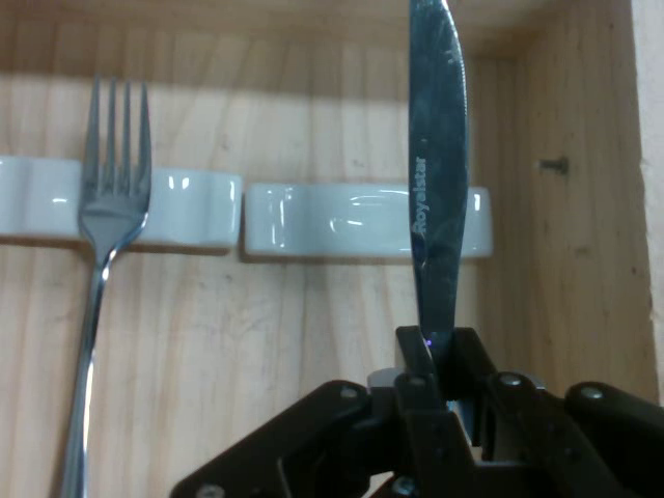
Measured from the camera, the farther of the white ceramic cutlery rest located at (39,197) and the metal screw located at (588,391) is the white ceramic cutlery rest.
